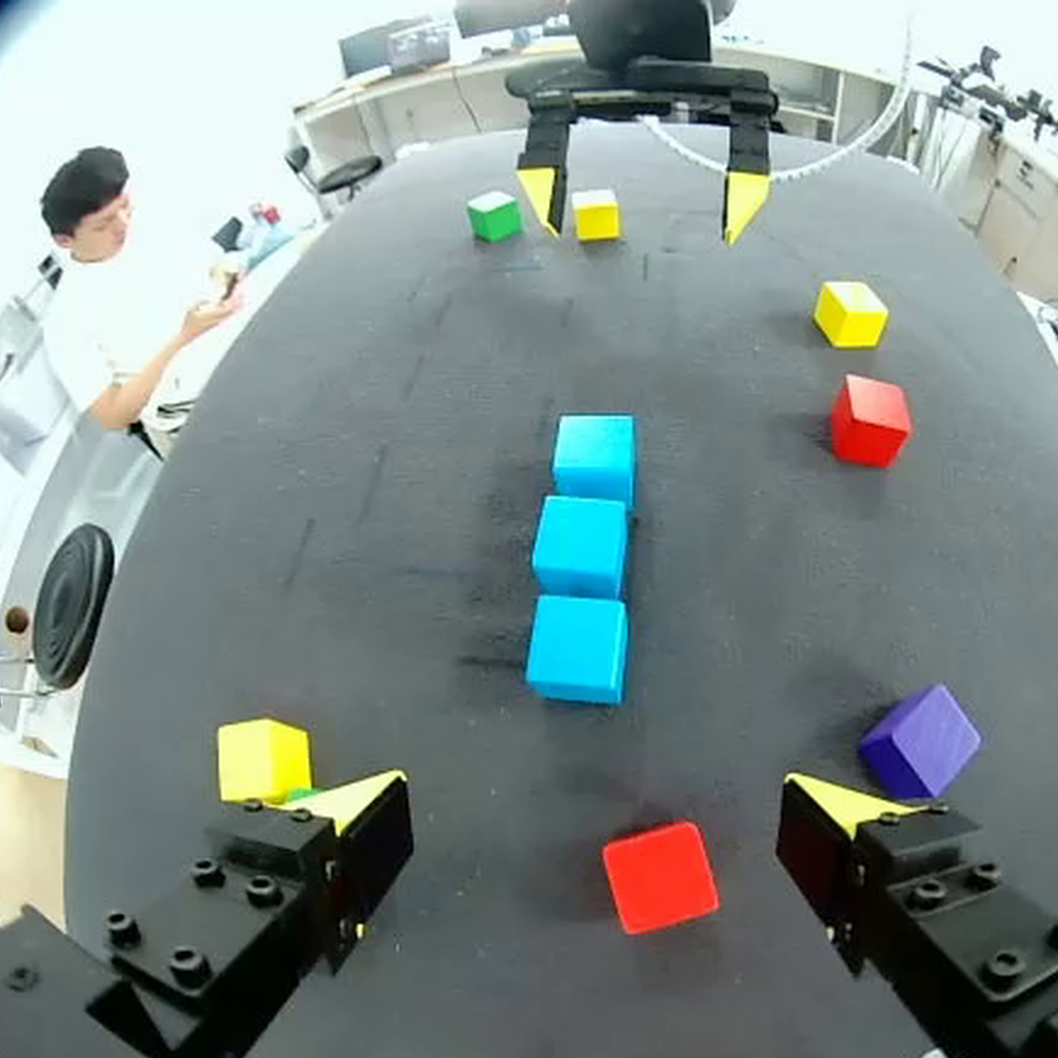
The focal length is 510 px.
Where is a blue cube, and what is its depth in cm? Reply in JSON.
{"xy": [577, 657], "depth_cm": 16.6}
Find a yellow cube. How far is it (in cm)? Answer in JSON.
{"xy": [852, 317], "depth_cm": 22.9}
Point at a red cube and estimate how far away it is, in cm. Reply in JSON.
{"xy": [657, 869], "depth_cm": 13.8}
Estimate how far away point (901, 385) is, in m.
0.240
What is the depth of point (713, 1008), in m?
0.139
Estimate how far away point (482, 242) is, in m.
0.324
